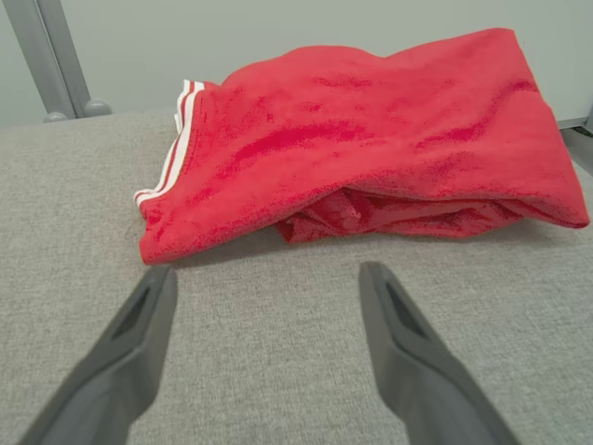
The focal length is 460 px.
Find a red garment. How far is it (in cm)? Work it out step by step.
Pixel: (362, 122)
Edge pixels: (166, 160), (556, 126)
Apparent size = √((556 − 166)² + (160 − 126)²) = 391 px
Actual size ≈ 19.9 cm
Depth = focal length × actual size / apparent size = 460 × 19.9 / 391 = 23.4 cm
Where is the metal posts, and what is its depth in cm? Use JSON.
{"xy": [31, 10], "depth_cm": 60.3}
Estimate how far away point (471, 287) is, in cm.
19.2
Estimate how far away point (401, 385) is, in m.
0.081
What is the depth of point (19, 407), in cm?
17.5
